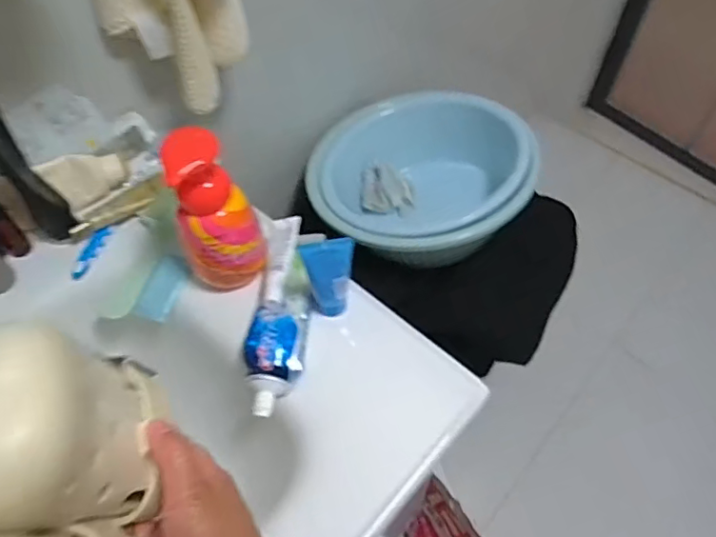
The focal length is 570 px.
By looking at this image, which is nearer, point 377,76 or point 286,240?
point 286,240

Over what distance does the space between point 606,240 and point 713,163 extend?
0.358m

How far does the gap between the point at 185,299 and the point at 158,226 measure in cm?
8.2

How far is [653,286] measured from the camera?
166.9 centimetres

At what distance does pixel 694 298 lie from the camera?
1.604m

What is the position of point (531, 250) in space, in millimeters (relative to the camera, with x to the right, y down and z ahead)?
(277, -28, 890)

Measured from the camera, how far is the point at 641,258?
1.696 m

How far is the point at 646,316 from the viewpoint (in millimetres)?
1677

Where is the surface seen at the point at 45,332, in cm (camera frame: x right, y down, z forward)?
(-15.6, 3.2, 28.7)

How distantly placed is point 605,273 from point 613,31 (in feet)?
2.321

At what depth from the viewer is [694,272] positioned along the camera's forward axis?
1.600 metres

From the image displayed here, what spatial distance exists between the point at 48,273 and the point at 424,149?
24.56 inches

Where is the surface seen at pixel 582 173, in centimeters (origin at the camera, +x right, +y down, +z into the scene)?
(69.2, -29.2, 171.8)

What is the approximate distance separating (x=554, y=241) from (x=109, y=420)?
0.736 meters

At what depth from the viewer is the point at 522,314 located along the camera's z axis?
90.0cm

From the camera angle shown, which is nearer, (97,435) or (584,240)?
(97,435)

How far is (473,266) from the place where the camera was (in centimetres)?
89.9

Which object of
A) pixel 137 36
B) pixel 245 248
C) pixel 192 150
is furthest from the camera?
pixel 137 36

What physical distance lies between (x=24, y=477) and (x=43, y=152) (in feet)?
1.434

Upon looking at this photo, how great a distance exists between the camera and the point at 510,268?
35.24 inches

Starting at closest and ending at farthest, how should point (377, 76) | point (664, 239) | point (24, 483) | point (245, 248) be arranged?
point (24, 483)
point (245, 248)
point (377, 76)
point (664, 239)

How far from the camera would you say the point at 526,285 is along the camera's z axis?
89.7 centimetres

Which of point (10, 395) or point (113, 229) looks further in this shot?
point (113, 229)
